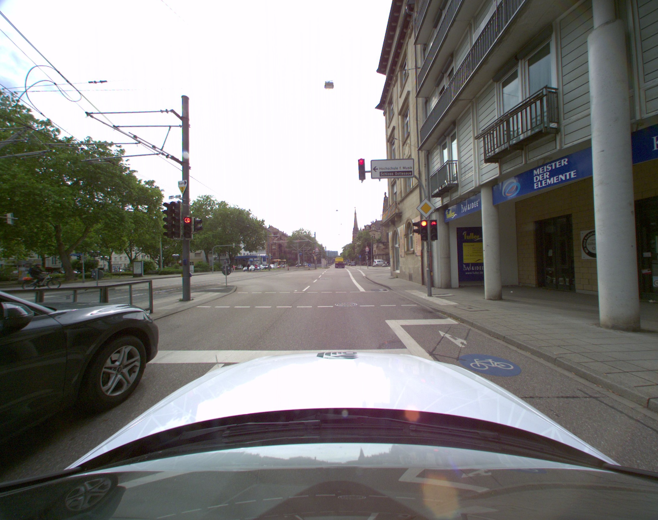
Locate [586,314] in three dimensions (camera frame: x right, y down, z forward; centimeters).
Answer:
(591, 129, 575)

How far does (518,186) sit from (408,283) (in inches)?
323

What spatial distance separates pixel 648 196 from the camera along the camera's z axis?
708 cm

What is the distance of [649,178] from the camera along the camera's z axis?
6942mm

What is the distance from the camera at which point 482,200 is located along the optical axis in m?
8.52

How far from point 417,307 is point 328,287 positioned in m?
7.76

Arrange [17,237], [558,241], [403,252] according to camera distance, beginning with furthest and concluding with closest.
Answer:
[17,237] > [403,252] > [558,241]

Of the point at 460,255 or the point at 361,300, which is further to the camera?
the point at 460,255

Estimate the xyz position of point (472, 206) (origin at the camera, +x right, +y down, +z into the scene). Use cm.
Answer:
(538, -200, 956)

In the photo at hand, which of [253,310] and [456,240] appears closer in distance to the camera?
[253,310]

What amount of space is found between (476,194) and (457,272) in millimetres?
4299

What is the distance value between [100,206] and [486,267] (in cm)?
3884

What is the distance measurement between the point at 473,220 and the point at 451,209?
182cm

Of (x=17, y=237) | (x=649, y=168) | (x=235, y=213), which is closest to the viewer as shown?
(x=649, y=168)

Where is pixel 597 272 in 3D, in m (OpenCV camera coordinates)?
(5.20, 0.27, 4.84)

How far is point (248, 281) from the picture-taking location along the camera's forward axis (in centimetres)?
2015

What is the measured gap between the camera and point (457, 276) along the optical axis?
12164mm

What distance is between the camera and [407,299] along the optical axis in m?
9.39

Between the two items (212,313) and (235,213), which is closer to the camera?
(212,313)

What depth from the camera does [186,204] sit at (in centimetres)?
958

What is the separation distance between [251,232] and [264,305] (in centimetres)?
7062

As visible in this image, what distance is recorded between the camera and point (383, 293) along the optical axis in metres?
11.2

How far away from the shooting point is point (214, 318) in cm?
662
